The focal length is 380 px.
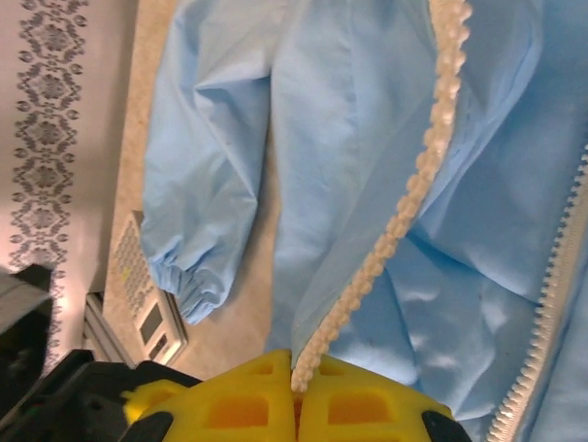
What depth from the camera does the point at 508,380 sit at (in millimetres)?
141

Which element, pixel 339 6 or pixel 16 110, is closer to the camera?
pixel 339 6

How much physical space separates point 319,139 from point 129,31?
1.496ft

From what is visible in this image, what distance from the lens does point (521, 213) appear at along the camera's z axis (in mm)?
141

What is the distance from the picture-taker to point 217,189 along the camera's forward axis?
31.2 centimetres

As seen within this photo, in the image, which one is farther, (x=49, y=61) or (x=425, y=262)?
(x=49, y=61)

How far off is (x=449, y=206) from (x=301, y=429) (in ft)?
0.403

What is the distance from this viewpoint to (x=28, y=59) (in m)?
0.470

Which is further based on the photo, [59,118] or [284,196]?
[59,118]

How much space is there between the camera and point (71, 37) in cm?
49.2

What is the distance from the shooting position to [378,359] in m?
0.183

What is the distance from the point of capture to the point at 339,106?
0.677ft

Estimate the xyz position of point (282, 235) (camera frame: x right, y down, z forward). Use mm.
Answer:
(-7, 9, 244)

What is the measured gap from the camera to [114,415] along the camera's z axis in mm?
146

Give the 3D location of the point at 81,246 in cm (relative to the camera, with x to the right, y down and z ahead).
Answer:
(-32.7, 3.9, 58.1)

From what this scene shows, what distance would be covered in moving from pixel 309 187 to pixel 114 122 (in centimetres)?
44.5

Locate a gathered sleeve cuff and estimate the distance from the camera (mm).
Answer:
(179, 271), 351 mm

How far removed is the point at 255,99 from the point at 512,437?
22.7cm
